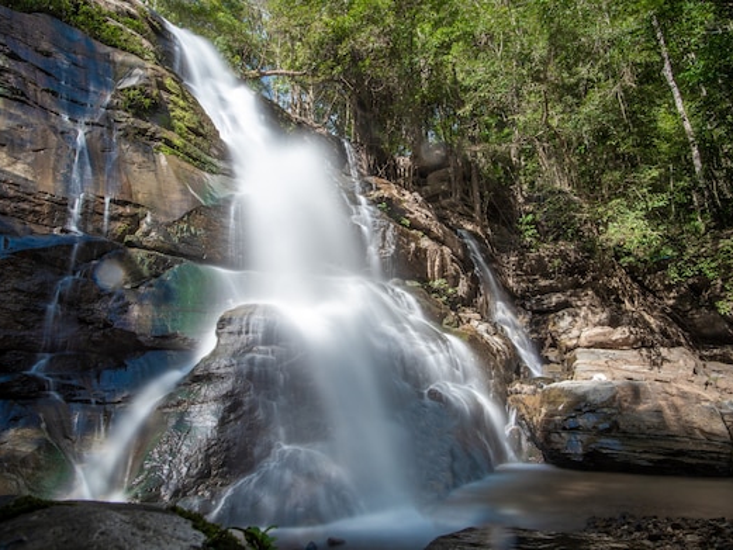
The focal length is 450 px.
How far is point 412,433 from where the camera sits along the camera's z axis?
7559 millimetres

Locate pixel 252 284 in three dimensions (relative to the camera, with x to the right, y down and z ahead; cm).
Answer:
(-256, 22, 1010)

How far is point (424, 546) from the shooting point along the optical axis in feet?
16.2

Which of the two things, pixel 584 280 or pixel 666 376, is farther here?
pixel 584 280

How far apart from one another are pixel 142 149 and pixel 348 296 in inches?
226

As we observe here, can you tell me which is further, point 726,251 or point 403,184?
point 403,184

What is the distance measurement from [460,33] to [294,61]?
7.28 metres

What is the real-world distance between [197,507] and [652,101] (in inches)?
780

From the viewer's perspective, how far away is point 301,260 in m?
12.2

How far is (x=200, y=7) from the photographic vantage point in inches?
894

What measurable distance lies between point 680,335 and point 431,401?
32.3 feet

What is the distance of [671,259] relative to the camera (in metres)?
14.2

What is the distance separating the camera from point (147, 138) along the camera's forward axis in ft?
34.2

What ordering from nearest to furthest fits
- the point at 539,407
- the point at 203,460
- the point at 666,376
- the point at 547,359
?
the point at 203,460 → the point at 539,407 → the point at 666,376 → the point at 547,359

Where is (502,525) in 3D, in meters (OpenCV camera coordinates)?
(1.60, 2.93, 5.32)

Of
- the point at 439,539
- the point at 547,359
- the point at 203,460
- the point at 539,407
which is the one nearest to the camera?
the point at 439,539

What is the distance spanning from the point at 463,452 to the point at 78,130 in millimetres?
10123

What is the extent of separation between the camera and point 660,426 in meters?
8.12

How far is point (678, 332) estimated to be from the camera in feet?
45.4

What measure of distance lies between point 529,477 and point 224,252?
775cm

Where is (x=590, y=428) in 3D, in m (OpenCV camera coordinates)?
(4.14, 2.84, 8.44)

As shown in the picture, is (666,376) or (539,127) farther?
(539,127)

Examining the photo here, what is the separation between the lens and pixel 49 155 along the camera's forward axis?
8.76m
